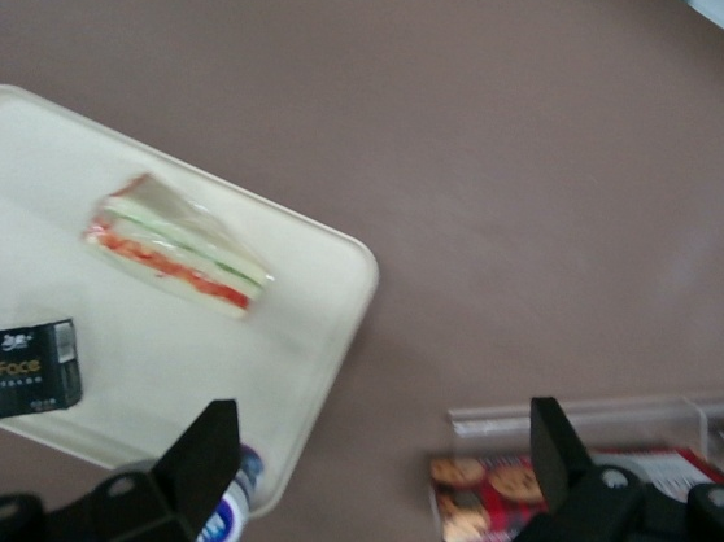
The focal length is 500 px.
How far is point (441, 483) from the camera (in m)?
0.396
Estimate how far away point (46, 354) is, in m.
0.410
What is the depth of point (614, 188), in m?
0.481
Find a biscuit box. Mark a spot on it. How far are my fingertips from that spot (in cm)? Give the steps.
Where the fingertips would meet: at (389, 403), depth ≈ 15.5 cm
Biscuit box: at (39, 357), depth ≈ 40.9 cm
Ahead = object depth − fingertip depth = 40.9 − 15.5 = 25.4 cm
Right of the fingertips ≈ -30.5 cm
Down from the fingertips ≈ 5.1 cm
Distance = √(ahead² + right² + down²) = √(25.4² + (-30.5)² + 5.1²) = 40.0 cm
